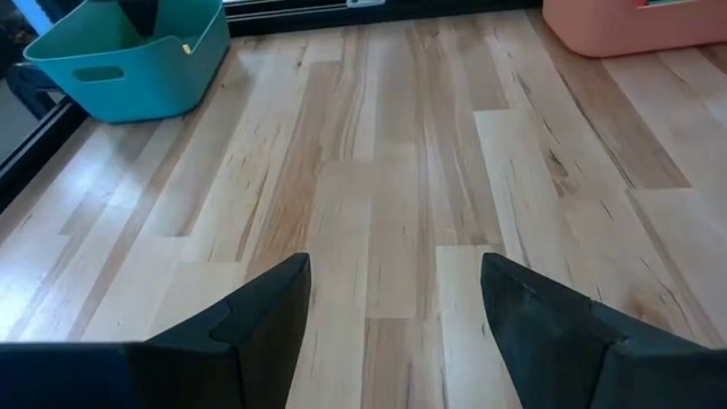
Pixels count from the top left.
**From the camera, how far is the spot at x=170, y=92, in centimetres? Tell me briefly.**
Approximately 35.3 centimeters.

**How far apart, point to point, are the spot at x=587, y=350 and the spot at x=662, y=300, in centimetres? Tell me briefly.**
Straight line: 18.8 centimeters.

**depth check: the spot at x=215, y=115 vs the spot at x=352, y=270, which is farther
Answer in a sentence.**
The spot at x=215, y=115 is further away.

**How far from the camera would you say the spot at x=70, y=107 is, in centimetres? Answer in a sentence.**
I'd say 38.6 centimeters.

**Give me the depth of the spot at x=587, y=350. I need it in centimetres. Tell me briefly.**
Somewhere near 6.4 centimeters.

**Depth reading at the spot at x=327, y=189, in centimetres? Tell me briefly.**
Somewhere near 28.8 centimeters.

**Camera-to-spot at x=662, y=300 range, in centimetres? Answer in a sentence.**
That's 20.2 centimeters.

**What is the distance between the spot at x=170, y=92 and the spot at x=215, y=115, measured point to point, in centimetres? Tell me briefly.**
Best guess: 4.4 centimeters.

